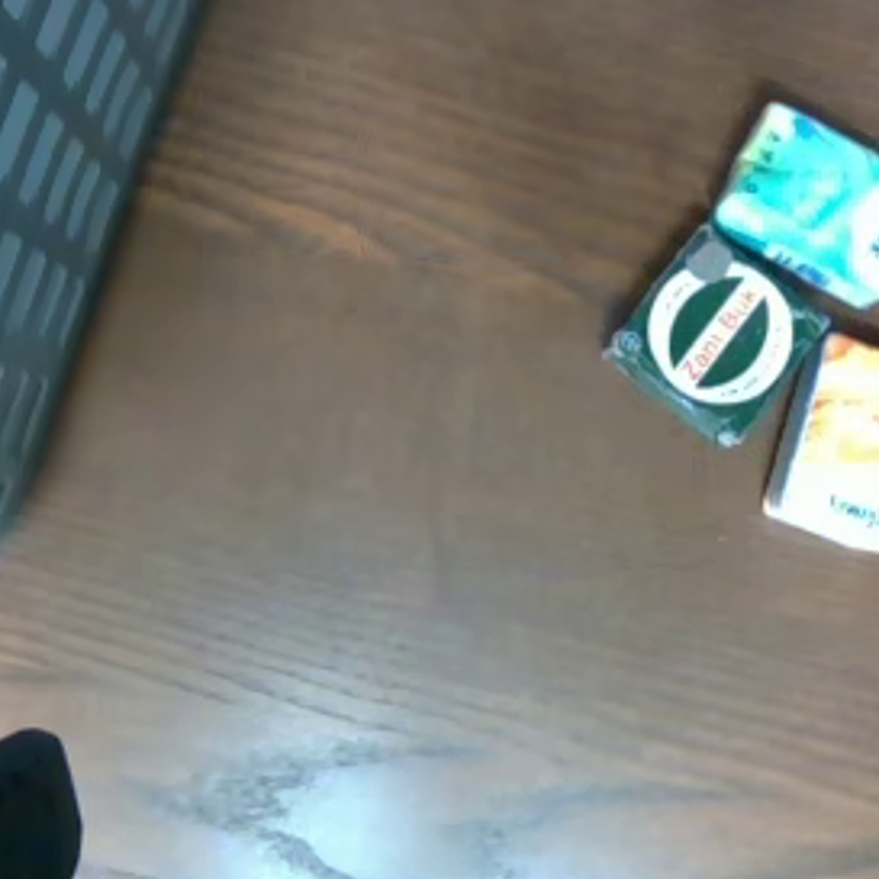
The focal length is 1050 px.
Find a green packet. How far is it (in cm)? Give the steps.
Location: (716, 339)
Endpoints: (652, 286), (781, 388)
Size in pixels = √((781 − 652)² + (388 − 286)²) = 164 px
Actual size ≈ 6.3 cm
Depth = focal length × actual size / size in pixels = 1050 × 6.3 / 164 = 40.3 cm
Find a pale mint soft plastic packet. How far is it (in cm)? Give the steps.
Location: (825, 204)
Endpoints: (789, 269), (854, 143)
Size in pixels = √((854 − 789)² + (269 − 143)²) = 142 px
Actual size ≈ 5.5 cm
Depth = focal length × actual size / size in pixels = 1050 × 5.5 / 142 = 40.7 cm
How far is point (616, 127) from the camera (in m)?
0.432
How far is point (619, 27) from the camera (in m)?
0.436
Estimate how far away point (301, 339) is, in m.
0.414
